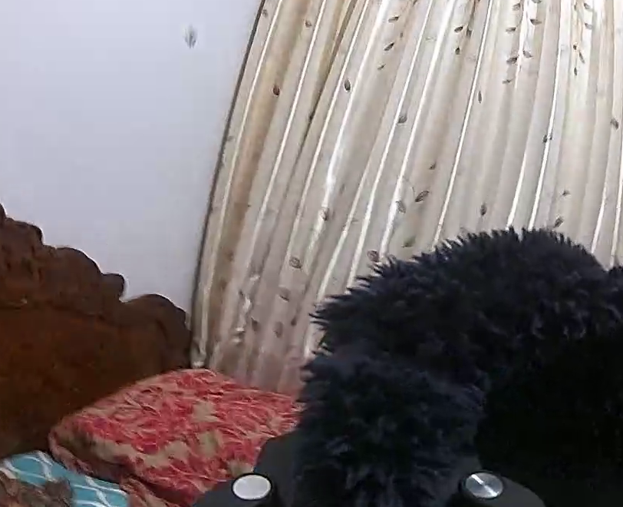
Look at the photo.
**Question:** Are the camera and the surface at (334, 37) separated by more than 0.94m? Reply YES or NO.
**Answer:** YES

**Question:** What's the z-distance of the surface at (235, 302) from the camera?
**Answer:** Roughly 1.62m

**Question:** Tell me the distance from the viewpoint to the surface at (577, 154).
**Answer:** Roughly 1.33m

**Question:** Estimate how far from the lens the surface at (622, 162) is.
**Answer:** Roughly 1.28m

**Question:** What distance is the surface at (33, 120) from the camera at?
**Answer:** Roughly 0.92m

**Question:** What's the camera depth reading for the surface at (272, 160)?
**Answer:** Roughly 1.62m

